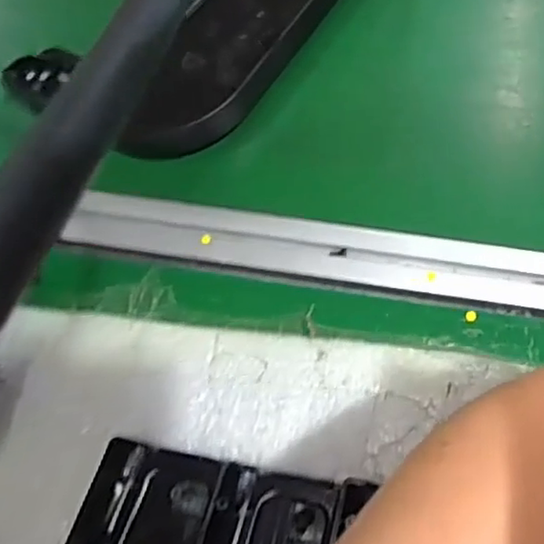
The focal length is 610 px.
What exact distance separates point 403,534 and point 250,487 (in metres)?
0.179

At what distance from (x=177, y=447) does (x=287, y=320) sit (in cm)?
9.3

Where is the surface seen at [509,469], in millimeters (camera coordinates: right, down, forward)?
(90, 73, 237)

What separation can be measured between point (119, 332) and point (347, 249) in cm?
15.8

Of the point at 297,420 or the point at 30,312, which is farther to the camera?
the point at 30,312

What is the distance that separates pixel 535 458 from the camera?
0.240 meters

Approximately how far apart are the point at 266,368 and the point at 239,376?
1.7 cm

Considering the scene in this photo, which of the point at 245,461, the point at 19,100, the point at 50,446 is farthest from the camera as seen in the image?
the point at 19,100

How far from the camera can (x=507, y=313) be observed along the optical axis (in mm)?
403

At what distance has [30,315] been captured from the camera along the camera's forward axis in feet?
1.593

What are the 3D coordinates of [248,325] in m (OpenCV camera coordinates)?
(-0.010, 0.031, 0.440)

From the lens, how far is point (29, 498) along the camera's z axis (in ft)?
1.456

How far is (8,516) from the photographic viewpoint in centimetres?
44.2

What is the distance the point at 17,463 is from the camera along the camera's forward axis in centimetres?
45.1

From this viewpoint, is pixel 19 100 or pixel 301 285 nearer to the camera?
pixel 301 285

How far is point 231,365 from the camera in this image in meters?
0.431

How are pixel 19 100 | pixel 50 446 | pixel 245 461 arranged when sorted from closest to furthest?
pixel 245 461 < pixel 50 446 < pixel 19 100

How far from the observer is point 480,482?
0.768 feet

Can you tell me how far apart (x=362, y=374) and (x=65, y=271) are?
228 millimetres

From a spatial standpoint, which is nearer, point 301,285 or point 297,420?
point 297,420

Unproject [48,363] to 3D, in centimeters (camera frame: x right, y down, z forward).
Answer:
(-13.3, 5.0, 46.6)

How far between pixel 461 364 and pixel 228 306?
0.530 ft

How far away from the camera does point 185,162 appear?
1.649 ft
